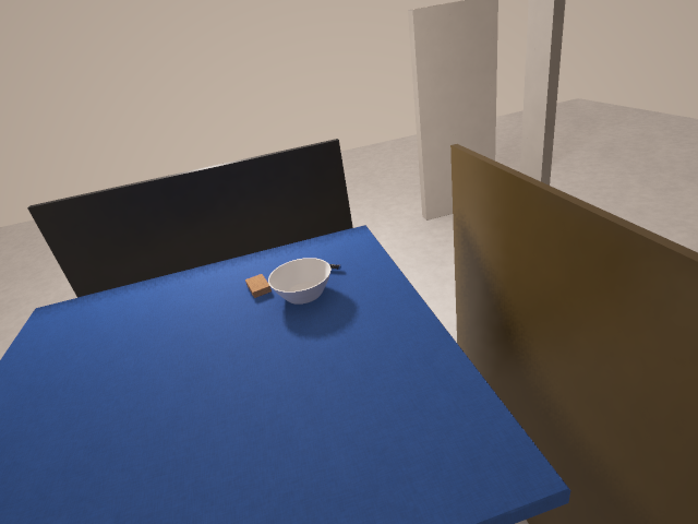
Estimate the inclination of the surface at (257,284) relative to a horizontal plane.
2°
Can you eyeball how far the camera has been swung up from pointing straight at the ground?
61°
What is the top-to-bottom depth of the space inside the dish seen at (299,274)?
5 centimeters
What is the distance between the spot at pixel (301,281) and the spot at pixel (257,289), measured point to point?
10 centimeters
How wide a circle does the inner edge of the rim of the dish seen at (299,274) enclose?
14 centimeters
